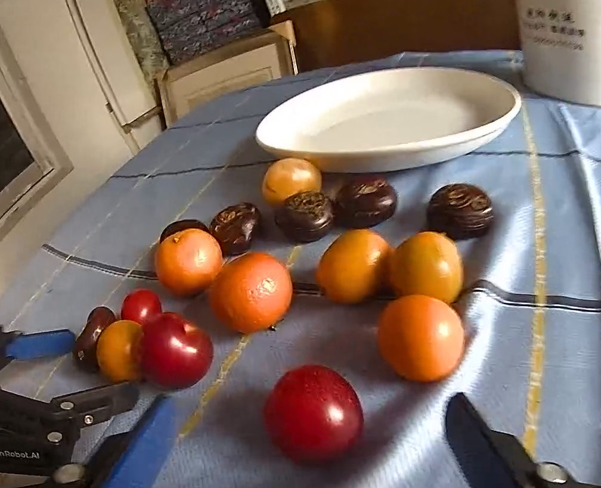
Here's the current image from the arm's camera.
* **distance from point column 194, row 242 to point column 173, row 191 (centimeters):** 20.7
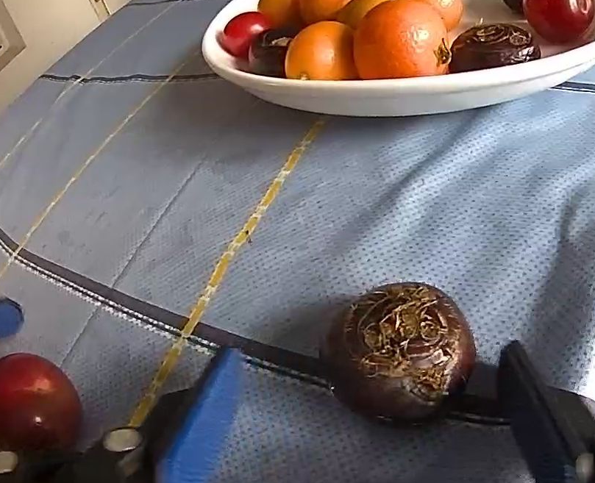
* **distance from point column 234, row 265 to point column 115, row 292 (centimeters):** 6.0
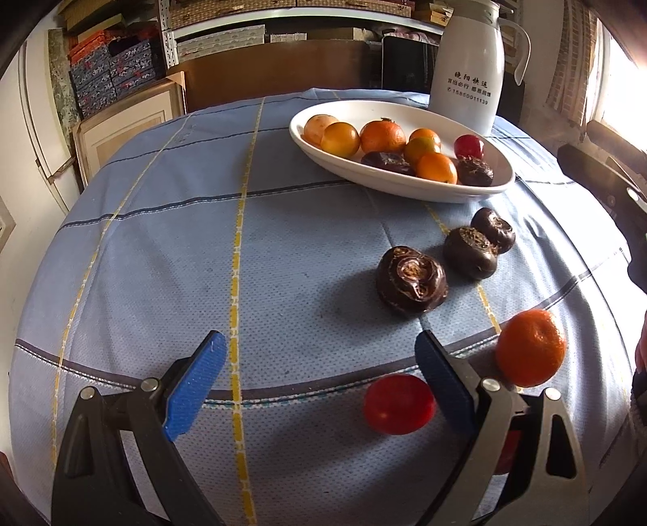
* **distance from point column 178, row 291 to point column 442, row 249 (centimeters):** 18.5
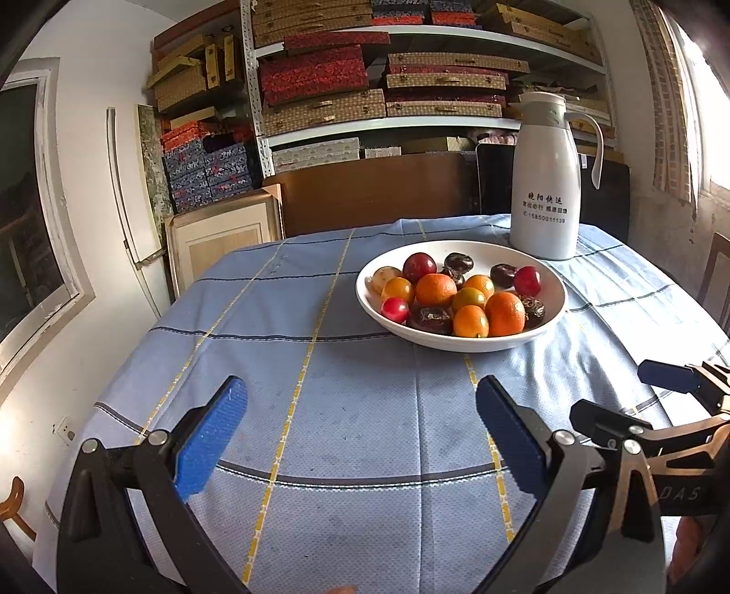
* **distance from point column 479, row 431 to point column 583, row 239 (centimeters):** 53.8
